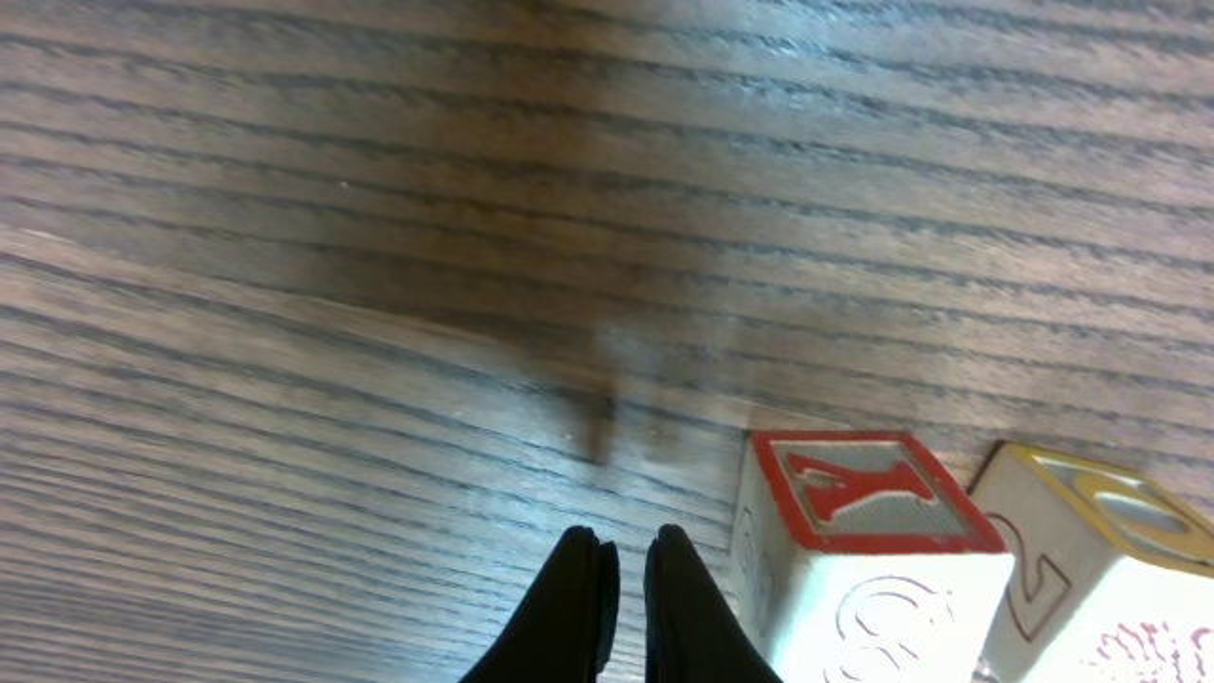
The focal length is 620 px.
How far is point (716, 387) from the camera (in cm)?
10.3
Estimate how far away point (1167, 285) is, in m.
0.10
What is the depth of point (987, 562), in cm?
8.0
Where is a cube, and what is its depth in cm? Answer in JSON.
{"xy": [869, 558], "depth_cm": 8.0}
